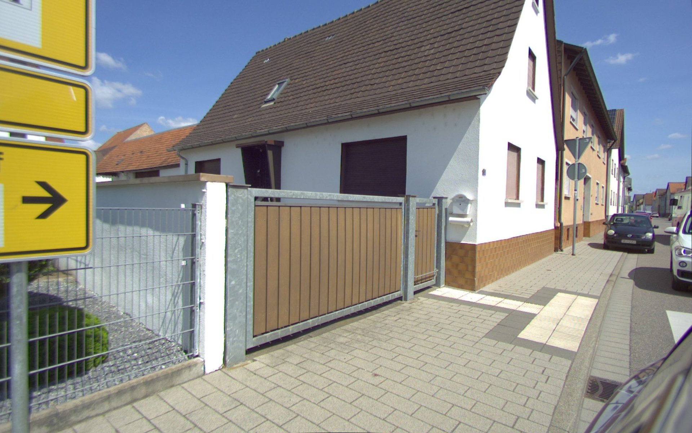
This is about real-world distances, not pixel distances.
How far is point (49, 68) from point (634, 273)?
11226mm

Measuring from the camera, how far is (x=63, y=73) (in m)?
2.36

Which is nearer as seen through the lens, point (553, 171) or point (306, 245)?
point (306, 245)

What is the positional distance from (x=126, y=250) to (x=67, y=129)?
271 cm

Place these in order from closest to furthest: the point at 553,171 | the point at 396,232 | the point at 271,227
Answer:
the point at 271,227, the point at 396,232, the point at 553,171

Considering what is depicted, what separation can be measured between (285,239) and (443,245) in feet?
12.5

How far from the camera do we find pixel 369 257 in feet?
16.4

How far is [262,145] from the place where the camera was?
9854 mm

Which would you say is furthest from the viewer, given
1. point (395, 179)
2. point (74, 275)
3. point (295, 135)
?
point (295, 135)

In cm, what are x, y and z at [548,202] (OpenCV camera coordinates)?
(630, -27, 1089)

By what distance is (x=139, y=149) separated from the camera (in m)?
25.5

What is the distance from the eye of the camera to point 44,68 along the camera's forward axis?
2.26 m

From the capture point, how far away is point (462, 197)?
6.51 metres

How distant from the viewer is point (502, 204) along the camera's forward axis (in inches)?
294

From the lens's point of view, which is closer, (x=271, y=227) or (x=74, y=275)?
(x=271, y=227)

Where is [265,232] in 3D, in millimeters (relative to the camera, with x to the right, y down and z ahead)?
(-764, 198, 3615)

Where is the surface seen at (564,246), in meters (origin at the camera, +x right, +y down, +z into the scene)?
(7.94, 1.18, 12.72)

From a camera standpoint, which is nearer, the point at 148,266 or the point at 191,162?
the point at 148,266

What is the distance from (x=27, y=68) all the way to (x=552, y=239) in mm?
12944

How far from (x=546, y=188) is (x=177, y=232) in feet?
35.5

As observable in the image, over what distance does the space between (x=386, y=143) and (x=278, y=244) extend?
479cm

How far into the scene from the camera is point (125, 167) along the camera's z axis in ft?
77.6

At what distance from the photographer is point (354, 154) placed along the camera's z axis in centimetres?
843
